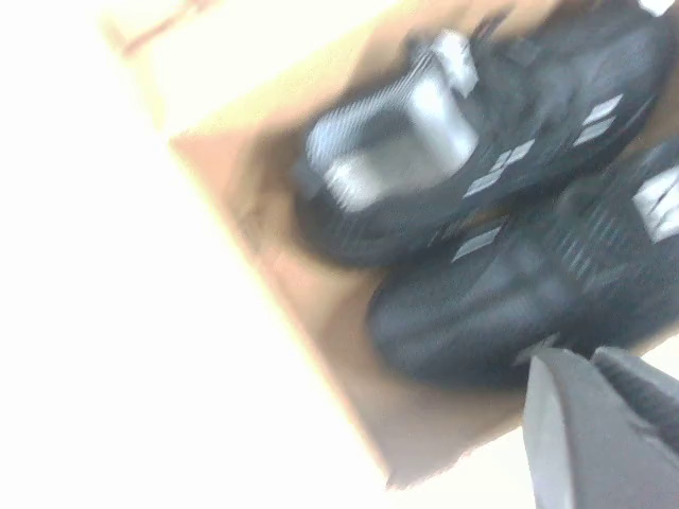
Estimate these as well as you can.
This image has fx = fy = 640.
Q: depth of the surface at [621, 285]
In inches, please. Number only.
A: 12.5
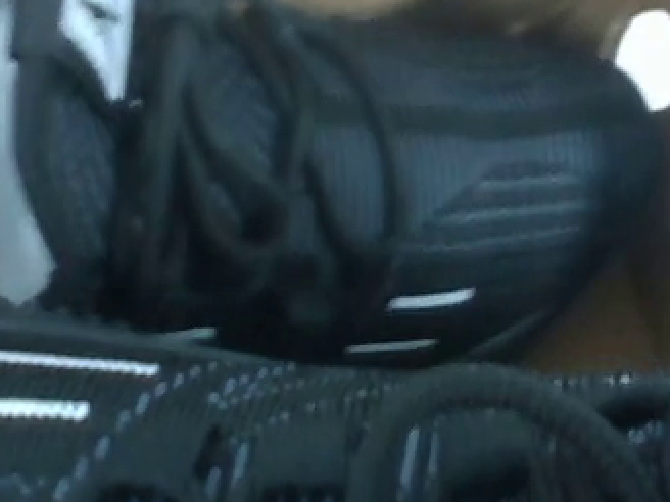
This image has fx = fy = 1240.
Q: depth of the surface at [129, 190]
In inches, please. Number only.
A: 8.5
